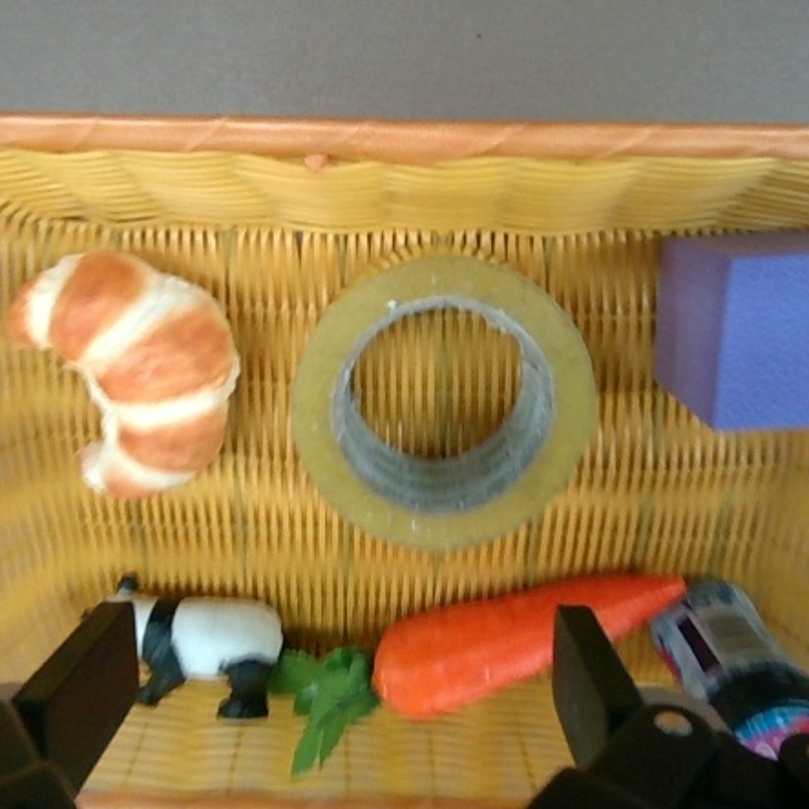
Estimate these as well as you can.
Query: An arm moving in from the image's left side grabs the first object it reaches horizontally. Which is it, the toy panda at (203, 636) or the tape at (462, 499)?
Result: the toy panda
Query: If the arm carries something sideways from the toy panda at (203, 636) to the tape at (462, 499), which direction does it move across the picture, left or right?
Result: right
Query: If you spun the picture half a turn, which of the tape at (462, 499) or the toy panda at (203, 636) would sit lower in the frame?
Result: the tape
